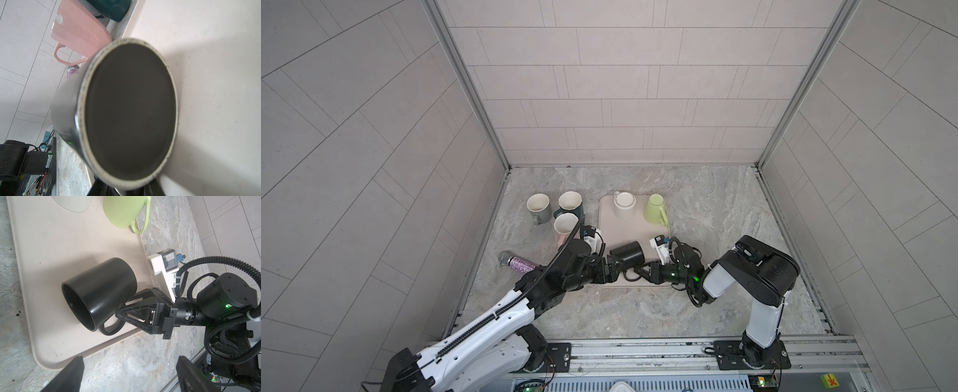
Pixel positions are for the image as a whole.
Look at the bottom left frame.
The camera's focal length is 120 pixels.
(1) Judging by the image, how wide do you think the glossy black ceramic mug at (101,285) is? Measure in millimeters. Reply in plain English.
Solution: The real-world width of the glossy black ceramic mug at (101,285) is close to 114 mm.
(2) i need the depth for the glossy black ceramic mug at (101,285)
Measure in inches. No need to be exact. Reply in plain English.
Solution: The depth of the glossy black ceramic mug at (101,285) is 7 in.
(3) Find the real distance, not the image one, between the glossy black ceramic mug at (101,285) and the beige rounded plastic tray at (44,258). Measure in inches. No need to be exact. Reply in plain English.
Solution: The segment joining the glossy black ceramic mug at (101,285) and the beige rounded plastic tray at (44,258) has a length of 5 in.
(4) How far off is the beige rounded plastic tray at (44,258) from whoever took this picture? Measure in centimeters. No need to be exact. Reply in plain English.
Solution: The beige rounded plastic tray at (44,258) has a depth from the camera of 21 cm.
